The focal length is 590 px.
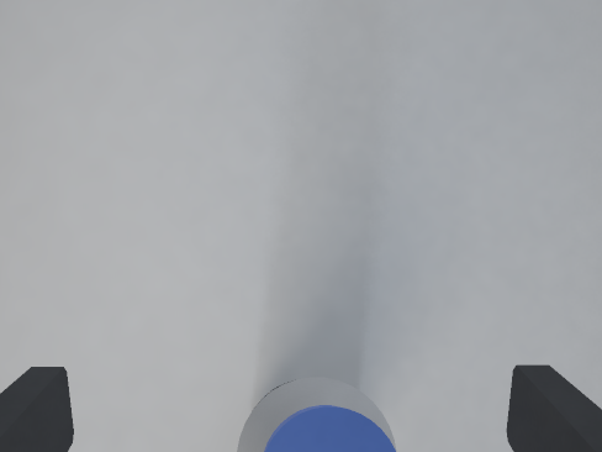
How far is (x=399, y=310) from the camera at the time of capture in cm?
25.6

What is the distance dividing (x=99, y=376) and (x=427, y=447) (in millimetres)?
140

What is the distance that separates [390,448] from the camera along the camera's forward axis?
123 millimetres

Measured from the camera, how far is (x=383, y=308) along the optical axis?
0.841 feet

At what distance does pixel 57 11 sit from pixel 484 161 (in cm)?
21.8

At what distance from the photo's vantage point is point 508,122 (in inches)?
11.16

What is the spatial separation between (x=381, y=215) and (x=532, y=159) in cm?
7.7

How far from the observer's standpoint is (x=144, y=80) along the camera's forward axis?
0.918 feet

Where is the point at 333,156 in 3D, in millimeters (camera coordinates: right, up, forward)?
(15, 32, 274)

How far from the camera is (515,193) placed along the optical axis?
274 millimetres

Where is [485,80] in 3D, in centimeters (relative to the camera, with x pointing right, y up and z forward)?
(8.9, 7.0, 28.9)

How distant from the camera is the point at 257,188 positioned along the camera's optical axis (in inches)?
10.56

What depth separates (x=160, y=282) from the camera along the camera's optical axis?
10.01 inches

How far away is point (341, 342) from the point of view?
25.1cm

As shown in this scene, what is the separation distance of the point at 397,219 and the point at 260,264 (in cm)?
6.6

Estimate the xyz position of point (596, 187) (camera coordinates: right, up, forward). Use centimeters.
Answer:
(13.7, 1.8, 27.7)
